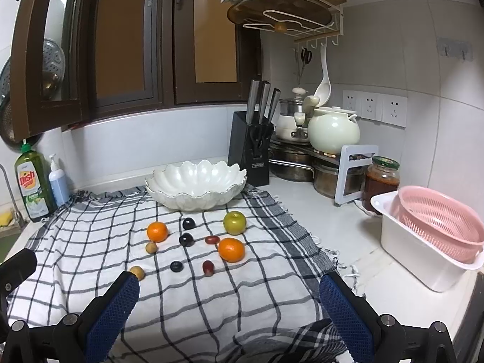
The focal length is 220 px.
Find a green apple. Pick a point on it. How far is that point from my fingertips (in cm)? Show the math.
Where the fingertips would meet: at (231, 267), depth ≈ 12.9 cm
Green apple: at (235, 221), depth ≈ 43.4 cm
Ahead = object depth - fingertip depth = 43.4 - 12.9 = 30.5 cm
Right of the fingertips ≈ 1.1 cm
Down from the fingertips ≈ -0.8 cm
Distance = √(ahead² + right² + down²) = √(30.5² + 1.1² + (-0.8)²) = 30.5 cm
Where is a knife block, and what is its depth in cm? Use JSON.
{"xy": [253, 160], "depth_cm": 65.5}
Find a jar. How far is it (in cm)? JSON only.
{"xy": [383, 178], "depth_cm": 45.8}
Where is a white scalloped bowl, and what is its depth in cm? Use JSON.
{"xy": [195, 179], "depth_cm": 70.1}
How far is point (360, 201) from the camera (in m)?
0.565
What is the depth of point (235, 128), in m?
0.657
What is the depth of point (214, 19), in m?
0.624
